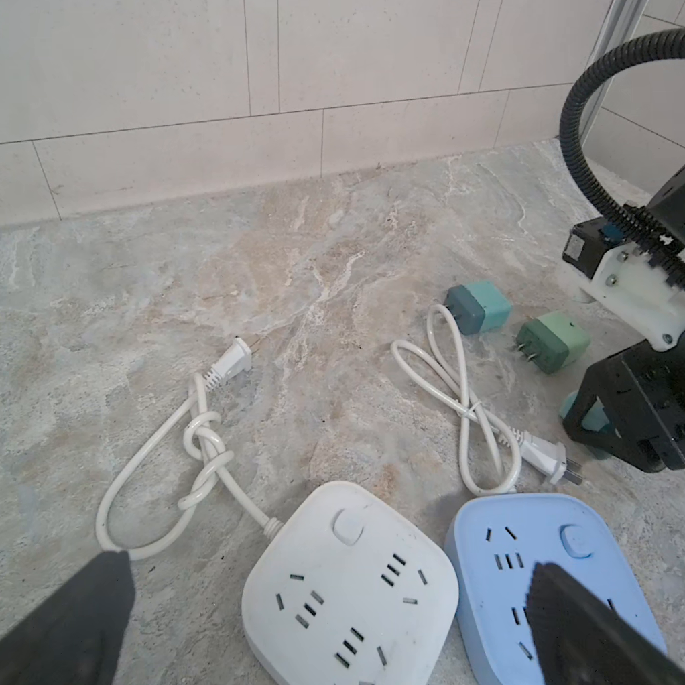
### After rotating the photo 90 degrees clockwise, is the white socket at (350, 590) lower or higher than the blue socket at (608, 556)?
higher

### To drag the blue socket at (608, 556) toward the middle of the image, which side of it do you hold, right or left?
left

